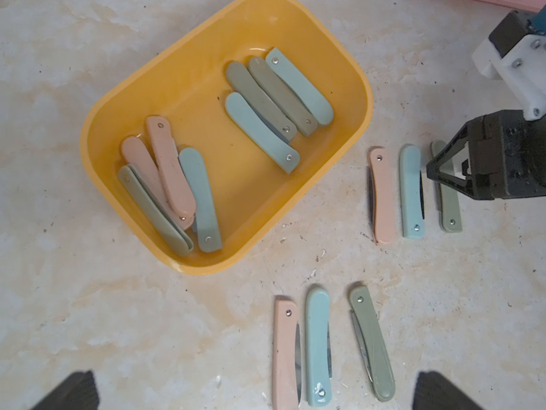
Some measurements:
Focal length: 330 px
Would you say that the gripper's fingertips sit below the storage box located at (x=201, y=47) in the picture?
Yes.
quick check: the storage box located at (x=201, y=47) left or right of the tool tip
Left.
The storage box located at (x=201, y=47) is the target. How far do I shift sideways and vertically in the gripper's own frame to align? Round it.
1 in to the left and 2 in up.
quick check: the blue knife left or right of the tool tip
Right.
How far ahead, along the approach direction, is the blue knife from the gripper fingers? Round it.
10 in.
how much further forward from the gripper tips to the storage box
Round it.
11 in.
